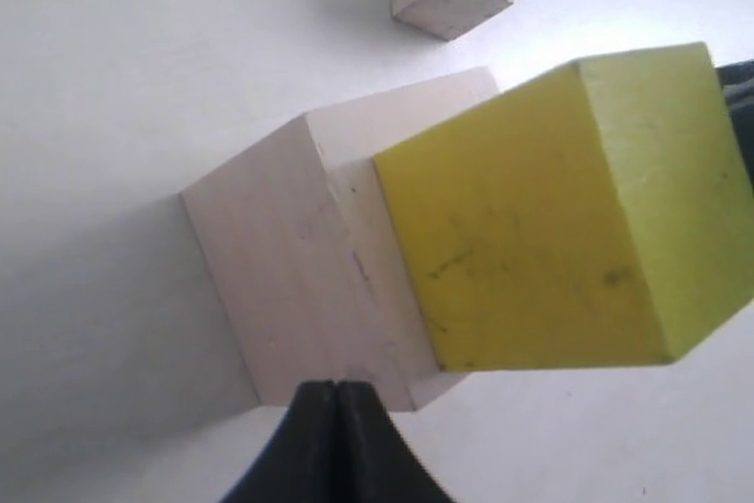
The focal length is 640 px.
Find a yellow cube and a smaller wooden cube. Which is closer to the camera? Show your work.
Yellow cube: at (573, 216), depth ≈ 12.2 cm
Smaller wooden cube: at (446, 7), depth ≈ 28.0 cm
Compare the depths: 12.2 < 28.0
Answer: yellow cube
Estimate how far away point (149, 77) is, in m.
0.213
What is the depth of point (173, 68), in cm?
21.9
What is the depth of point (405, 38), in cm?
29.0
